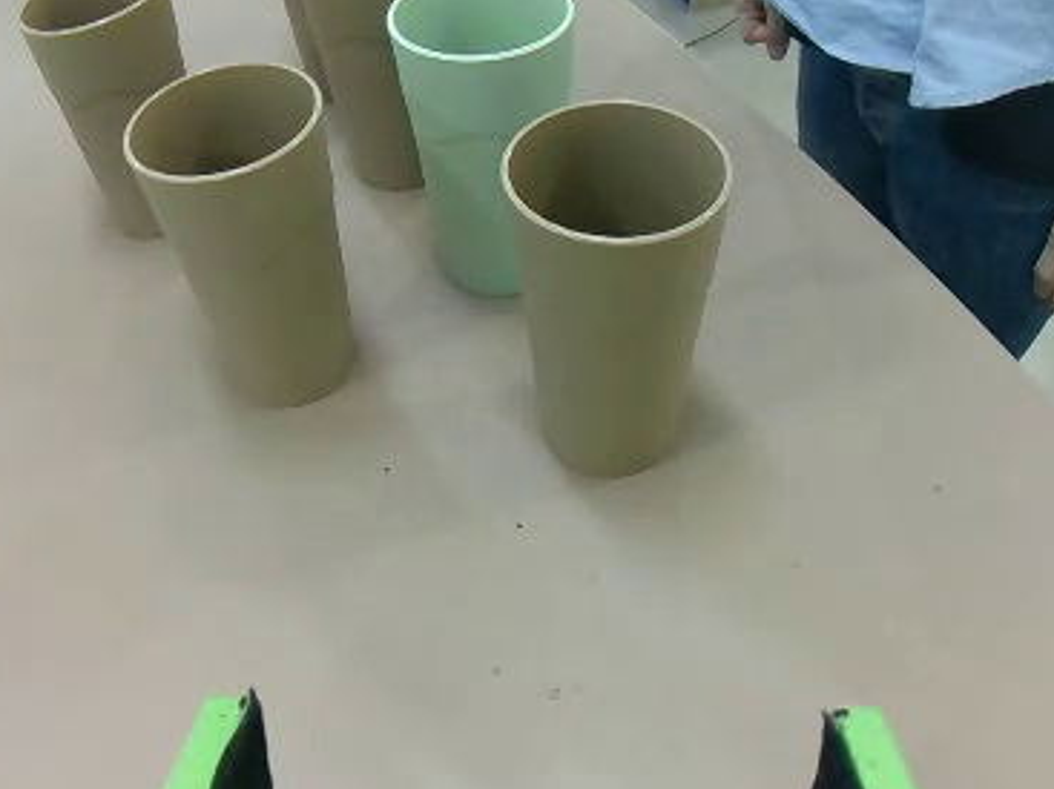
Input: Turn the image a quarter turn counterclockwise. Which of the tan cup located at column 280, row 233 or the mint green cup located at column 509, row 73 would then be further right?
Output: the tan cup
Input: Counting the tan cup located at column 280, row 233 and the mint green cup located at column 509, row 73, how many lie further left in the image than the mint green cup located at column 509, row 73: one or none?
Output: one
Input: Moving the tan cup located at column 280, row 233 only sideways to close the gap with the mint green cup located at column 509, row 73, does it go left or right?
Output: right
